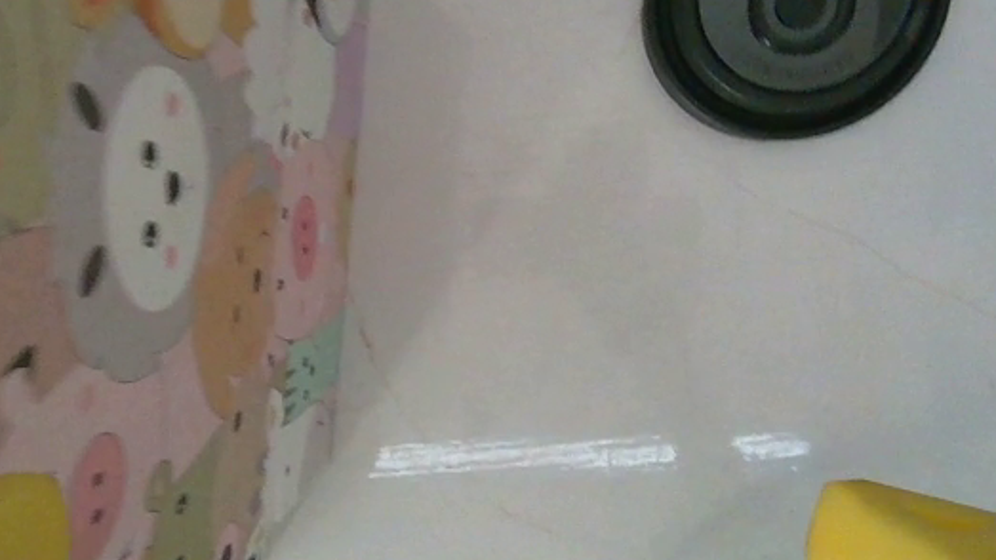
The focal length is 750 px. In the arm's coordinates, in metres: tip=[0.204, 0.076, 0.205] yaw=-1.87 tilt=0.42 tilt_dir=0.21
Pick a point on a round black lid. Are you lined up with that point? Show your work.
Round black lid: at (796, 2)
Going straight down, the gripper lands at: (543, 283)
Error right in the image: about 0.076 m
Error up in the image: about 0.092 m
Image right, in the arm's axes = (cos(yaw), sin(yaw)) = (cos(-1.87), sin(-1.87)) = (-0.295, -0.956)
Image up, in the arm's axes = (-sin(yaw), cos(yaw)) = (0.956, -0.295)
Move = error right * image right + error up * image up = 0.076 * (-0.295, -0.956) + 0.092 * (0.956, -0.295) = (0.066, -0.100) m
New position = tip + move = (0.204, 0.076) + (0.066, -0.100) = (0.270, -0.024) m
Distance to move = sqrt(0.066^2 + (-0.100)^2) = 0.120 m
Lined up (within 0.02 m)? 0.120 >= 0.02, so no
